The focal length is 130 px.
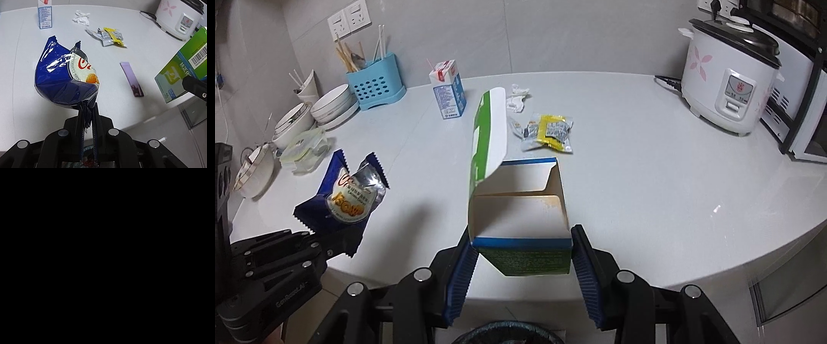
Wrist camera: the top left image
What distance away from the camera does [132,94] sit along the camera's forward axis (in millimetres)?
291

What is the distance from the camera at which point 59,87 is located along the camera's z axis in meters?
0.094

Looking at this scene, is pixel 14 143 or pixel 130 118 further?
pixel 130 118

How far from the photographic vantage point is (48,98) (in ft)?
0.313

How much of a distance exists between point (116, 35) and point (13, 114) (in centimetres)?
34.4

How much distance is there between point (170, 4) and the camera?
1.532ft

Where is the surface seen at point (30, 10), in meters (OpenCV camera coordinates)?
(-0.295, -0.304, 0.419)

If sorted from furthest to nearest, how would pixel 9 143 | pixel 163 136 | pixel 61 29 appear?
pixel 163 136, pixel 61 29, pixel 9 143

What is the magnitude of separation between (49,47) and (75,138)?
0.077 metres

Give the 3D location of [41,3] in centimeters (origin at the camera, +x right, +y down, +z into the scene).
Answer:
(-17.0, -23.0, 28.8)

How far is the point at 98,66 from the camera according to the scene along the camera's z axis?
315 mm

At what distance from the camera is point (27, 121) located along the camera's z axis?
0.645 feet

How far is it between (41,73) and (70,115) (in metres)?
0.147

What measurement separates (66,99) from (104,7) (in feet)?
2.018

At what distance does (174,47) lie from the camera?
0.502 meters

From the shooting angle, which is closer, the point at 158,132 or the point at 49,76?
the point at 49,76

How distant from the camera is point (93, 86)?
10.1 centimetres

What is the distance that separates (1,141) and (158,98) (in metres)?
0.349

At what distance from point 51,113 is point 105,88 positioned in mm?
124

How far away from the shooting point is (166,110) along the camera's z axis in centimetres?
29.0

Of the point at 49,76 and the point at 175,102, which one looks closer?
the point at 49,76

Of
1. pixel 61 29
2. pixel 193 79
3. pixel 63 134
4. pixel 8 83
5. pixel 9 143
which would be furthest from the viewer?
pixel 61 29

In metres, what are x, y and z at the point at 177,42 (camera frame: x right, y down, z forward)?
(0.376, -0.198, 0.554)
